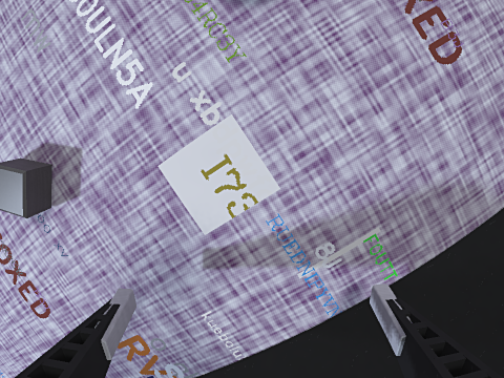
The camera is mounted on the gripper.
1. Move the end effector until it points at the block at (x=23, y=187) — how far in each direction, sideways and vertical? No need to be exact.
Left 114 mm and up 45 mm
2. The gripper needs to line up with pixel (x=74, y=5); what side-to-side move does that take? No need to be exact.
Left 95 mm
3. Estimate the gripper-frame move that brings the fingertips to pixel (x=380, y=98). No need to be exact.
Right 58 mm, up 85 mm and forward 28 mm
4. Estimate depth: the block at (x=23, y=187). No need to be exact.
Roughly 145 mm
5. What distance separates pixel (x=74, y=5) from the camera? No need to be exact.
Roughly 148 mm
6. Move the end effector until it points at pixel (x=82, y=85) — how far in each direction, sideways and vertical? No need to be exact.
Left 88 mm and up 92 mm
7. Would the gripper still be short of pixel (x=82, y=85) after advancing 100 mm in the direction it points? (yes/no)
No
